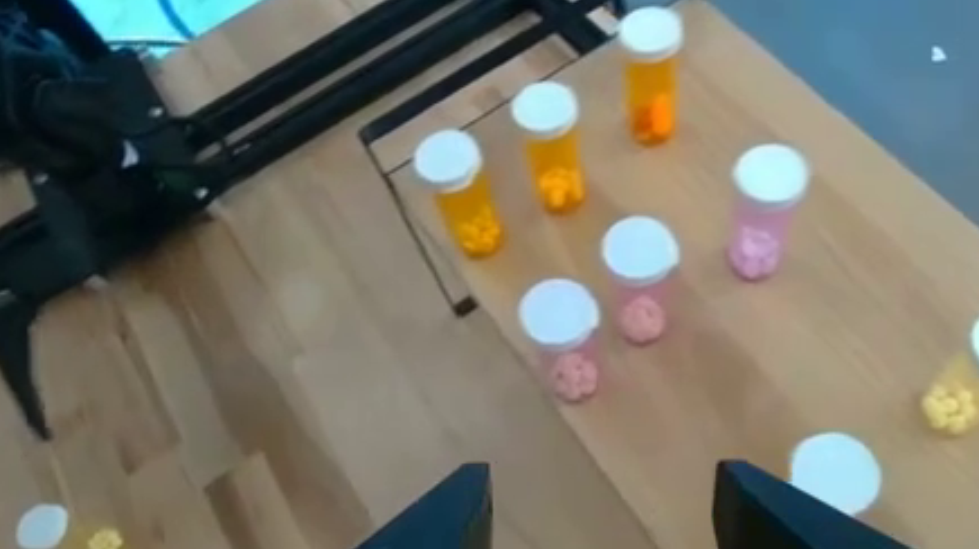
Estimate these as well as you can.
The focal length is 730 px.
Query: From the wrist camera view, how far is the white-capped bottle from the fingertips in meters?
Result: About 0.139 m.
